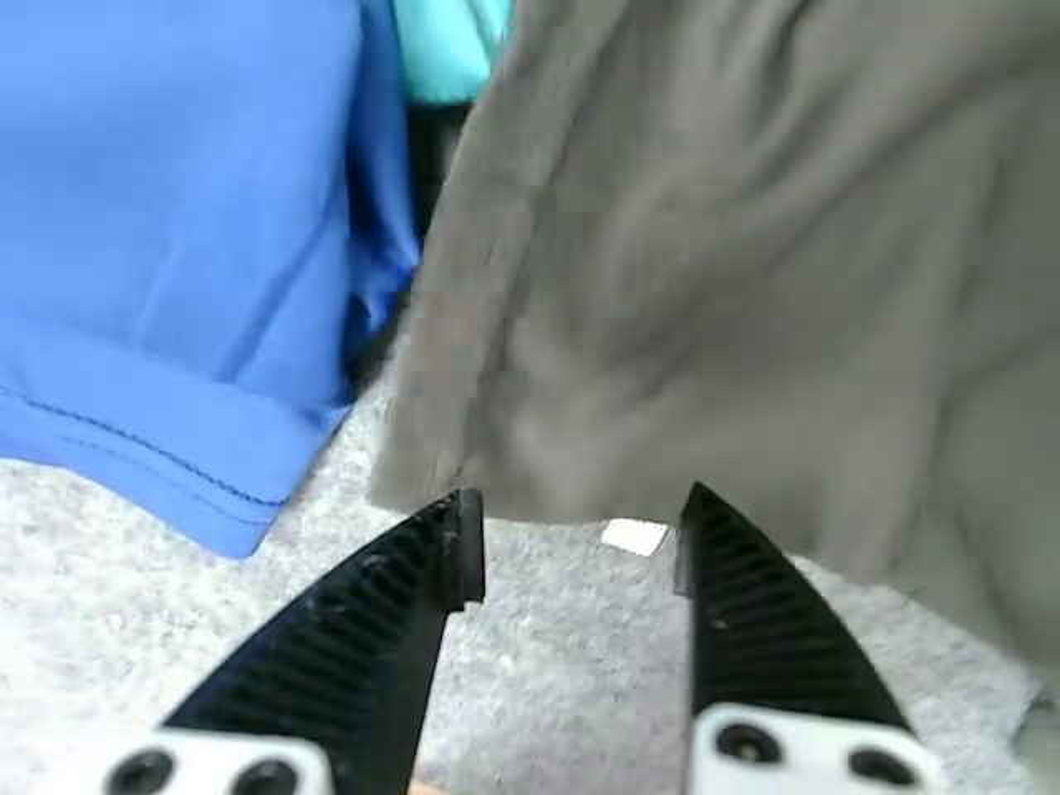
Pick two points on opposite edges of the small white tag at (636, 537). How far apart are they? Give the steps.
Actual size ~ 1.5 cm
Edges: (604, 532), (661, 541)
Apparent size = sqrt((661 - 604)**2 + (541 - 532)**2) = 58 px
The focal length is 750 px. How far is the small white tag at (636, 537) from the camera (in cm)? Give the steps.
Depth = focal length * actual size / apparent size = 750 * 1.5 / 58 = 19.4 cm
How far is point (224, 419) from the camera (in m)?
0.147
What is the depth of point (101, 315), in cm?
12.8
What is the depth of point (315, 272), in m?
0.127
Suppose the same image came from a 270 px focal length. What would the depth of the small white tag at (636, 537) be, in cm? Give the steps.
Depth = focal length * actual size / apparent size = 270 * 1.5 / 58 = 7.0 cm
